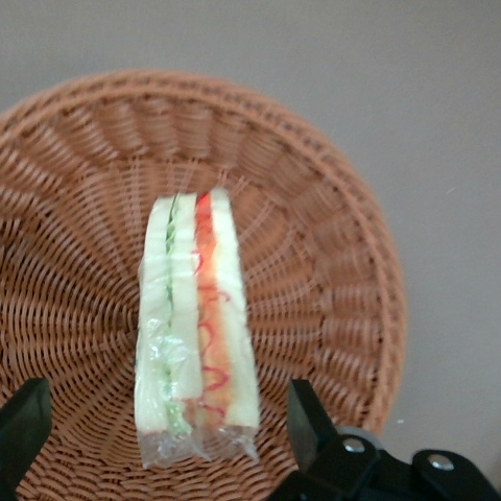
Turning the photo upside down by spinning it 180 degrees, on which side would the basket at x=2, y=262 appear, left or right? right
To fix the centring error on the basket at x=2, y=262, should the camera be rotated left or right? left
